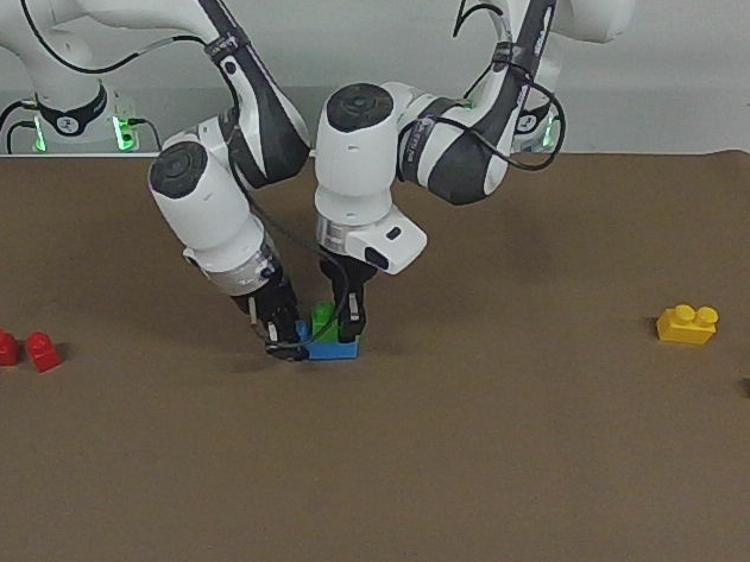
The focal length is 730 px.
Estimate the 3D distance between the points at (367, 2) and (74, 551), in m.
1.384
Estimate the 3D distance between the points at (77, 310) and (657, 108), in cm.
172.3
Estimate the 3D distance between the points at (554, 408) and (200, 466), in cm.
47.2
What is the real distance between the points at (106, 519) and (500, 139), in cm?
63.0
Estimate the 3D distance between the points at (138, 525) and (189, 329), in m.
0.282
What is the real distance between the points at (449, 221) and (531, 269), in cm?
15.1
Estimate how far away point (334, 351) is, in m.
1.009
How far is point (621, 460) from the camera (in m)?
0.925
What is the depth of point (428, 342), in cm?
103.2
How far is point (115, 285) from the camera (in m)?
1.077
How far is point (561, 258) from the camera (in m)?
1.112
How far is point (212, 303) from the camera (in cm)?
106.0
